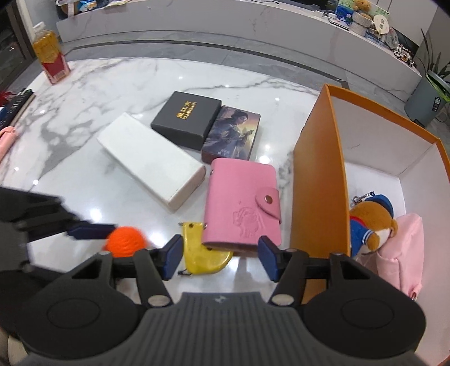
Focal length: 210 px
Measured side to side, is the pink snap-button card wallet larger than 20cm?
(A) No (B) Yes
Answer:
A
I'd like the distance from the camera to the yellow plastic tape measure.
(A) 14cm (B) 20cm
Answer:
B
